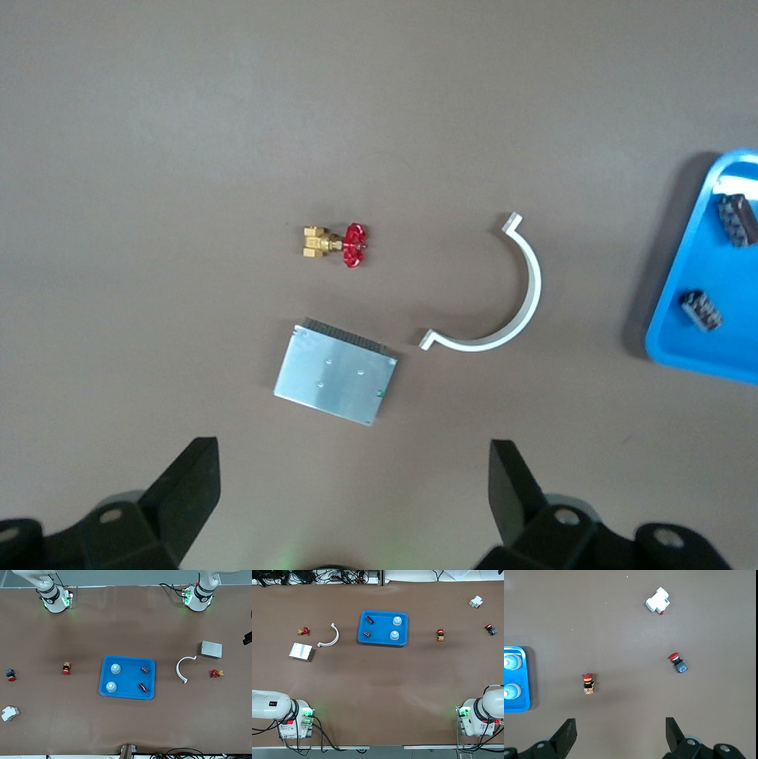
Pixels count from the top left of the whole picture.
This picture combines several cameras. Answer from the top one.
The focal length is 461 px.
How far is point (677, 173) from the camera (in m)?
0.542
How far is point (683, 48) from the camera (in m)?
0.510
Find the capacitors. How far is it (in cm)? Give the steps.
Pixel: (703, 310)
Edges: (686, 293), (716, 327)
Size in pixels = √((716 - 686)² + (327 - 293)²) = 45 px
Physical size ≈ 5.5 cm
Depth = focal length · physical size / size in pixels = 461 · 5.5 / 45 = 56.3 cm
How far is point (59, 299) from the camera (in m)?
0.583
